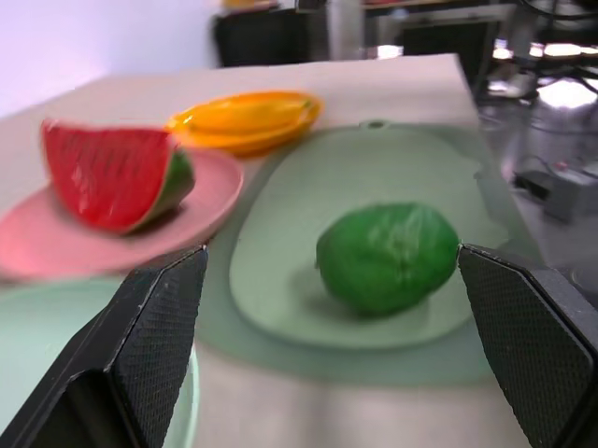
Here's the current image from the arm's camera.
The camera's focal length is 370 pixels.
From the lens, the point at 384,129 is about 0.402 meters away.
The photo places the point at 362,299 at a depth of 0.170 meters.
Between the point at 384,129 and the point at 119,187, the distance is 0.273 meters.
